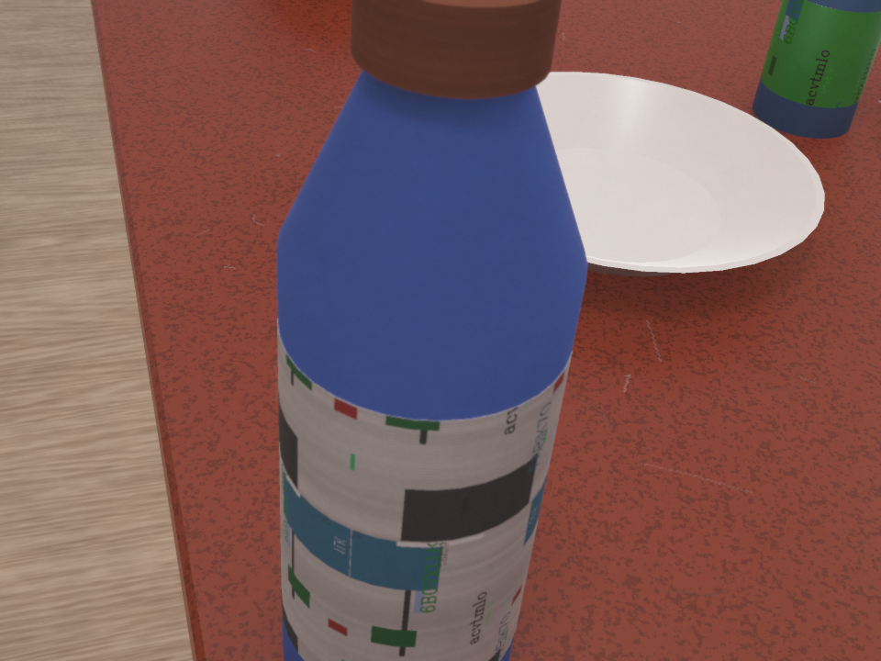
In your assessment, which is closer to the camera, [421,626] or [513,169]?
[513,169]

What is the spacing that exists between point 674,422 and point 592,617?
78mm

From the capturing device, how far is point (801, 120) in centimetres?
46.6

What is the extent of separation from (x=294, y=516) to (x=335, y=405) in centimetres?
3.7

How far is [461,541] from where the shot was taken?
0.188 meters

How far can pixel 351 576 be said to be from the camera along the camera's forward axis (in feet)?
0.639

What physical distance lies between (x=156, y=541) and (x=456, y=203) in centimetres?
105.8

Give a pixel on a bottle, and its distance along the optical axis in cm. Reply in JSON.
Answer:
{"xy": [424, 338], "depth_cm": 15.9}

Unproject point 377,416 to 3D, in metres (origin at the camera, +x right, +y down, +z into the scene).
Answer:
(-0.010, 0.014, 0.169)

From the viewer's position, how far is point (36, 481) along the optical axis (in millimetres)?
1189

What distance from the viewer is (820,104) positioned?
46.0cm

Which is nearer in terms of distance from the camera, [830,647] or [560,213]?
[560,213]

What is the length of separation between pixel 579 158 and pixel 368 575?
0.271 m

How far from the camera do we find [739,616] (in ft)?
0.850

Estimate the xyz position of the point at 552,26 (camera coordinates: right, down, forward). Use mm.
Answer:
(16, -43, 149)

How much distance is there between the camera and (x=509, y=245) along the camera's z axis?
158mm

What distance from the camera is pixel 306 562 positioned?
0.203 meters
